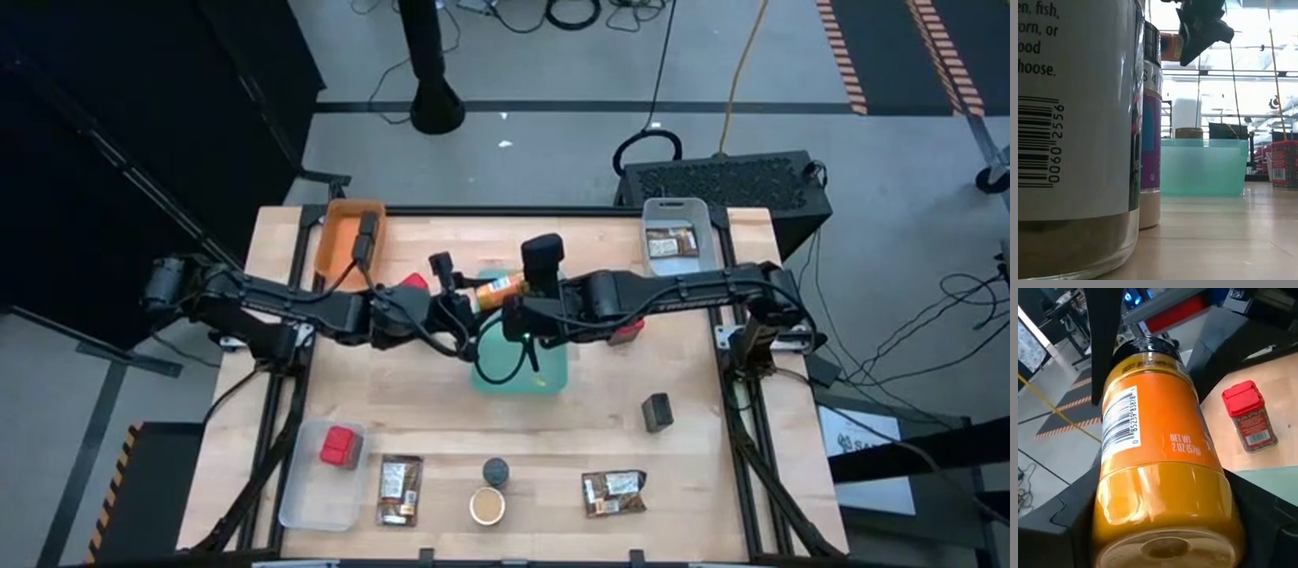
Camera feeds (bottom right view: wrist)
Taking its longest dimension, the red-capped jar at (1248, 414) measures about 0.10 meters.
The estimated width of the red-capped jar at (1248, 414) is 0.04 meters.
In this image, the depth of the red-capped jar at (1248, 414) is roughly 0.34 meters.
